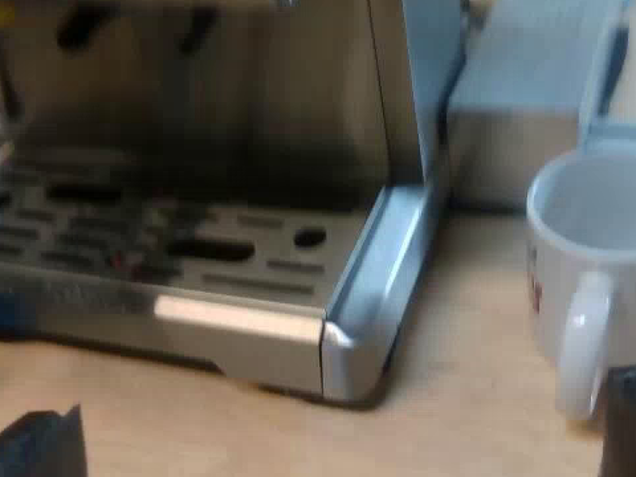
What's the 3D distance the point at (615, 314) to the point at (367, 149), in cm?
17.3 cm
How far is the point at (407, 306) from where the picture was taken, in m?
0.477 m
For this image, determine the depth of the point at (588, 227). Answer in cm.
42.7 cm
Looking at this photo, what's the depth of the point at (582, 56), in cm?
49.9 cm
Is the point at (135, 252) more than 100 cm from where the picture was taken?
nope
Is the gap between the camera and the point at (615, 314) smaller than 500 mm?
yep
